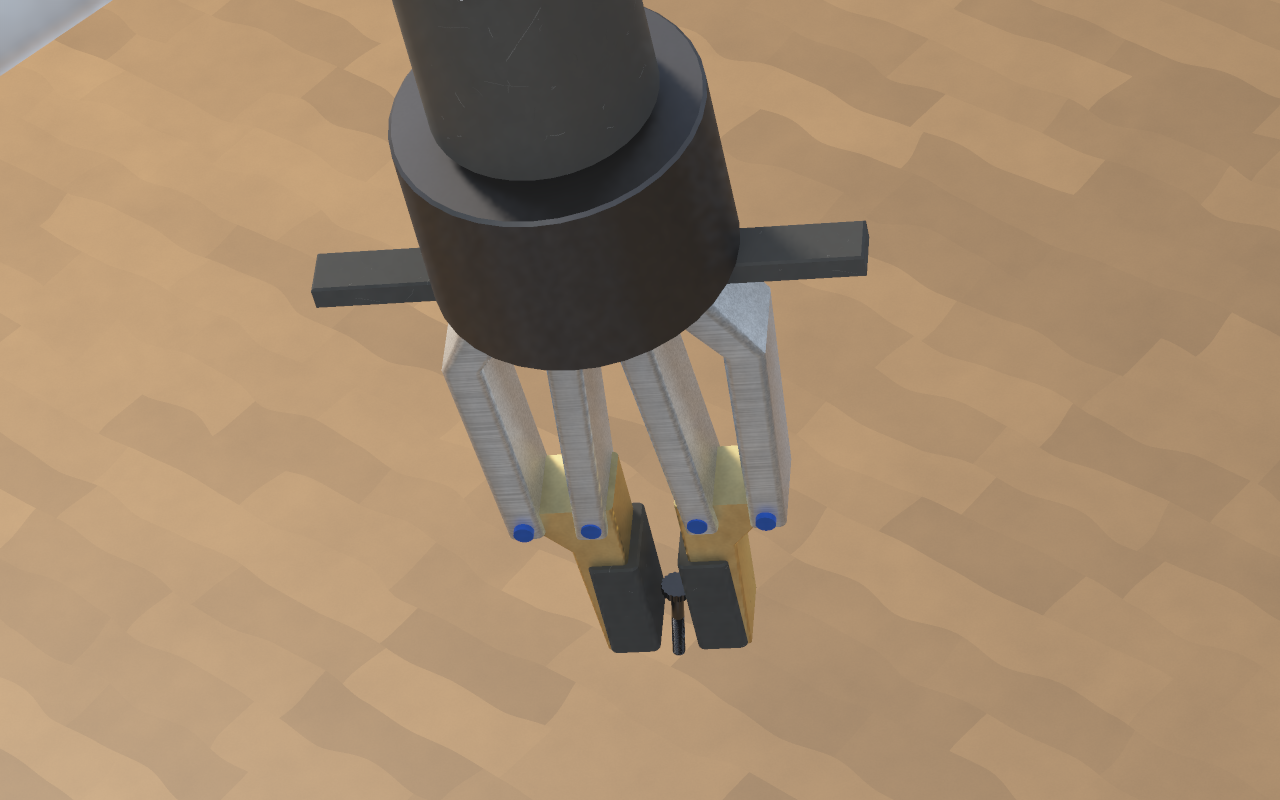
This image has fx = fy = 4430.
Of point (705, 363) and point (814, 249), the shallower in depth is point (814, 249).
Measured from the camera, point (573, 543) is 97.2 cm away.
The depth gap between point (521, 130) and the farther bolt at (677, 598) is 14.0 cm.
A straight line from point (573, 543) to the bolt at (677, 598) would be 3.3 cm long.
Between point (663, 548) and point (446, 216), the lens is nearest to point (446, 216).
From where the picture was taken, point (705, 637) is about 99.1 cm away.
